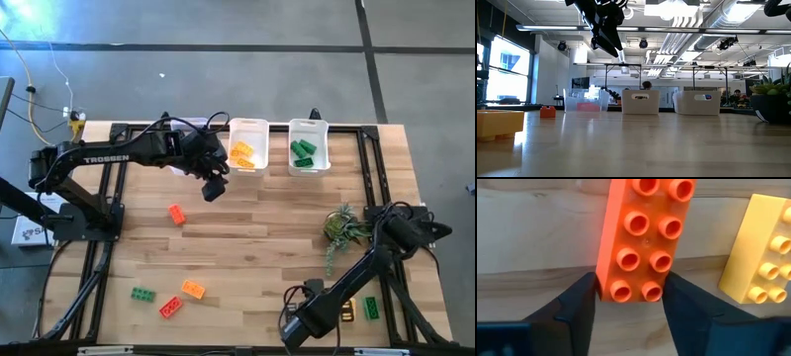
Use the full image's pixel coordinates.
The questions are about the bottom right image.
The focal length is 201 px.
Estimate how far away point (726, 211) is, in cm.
11.6
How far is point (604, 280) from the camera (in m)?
0.092
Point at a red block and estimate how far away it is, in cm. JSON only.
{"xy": [643, 232], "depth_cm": 8.3}
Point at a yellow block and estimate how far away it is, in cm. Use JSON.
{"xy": [763, 251], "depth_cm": 10.9}
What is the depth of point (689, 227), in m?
0.114
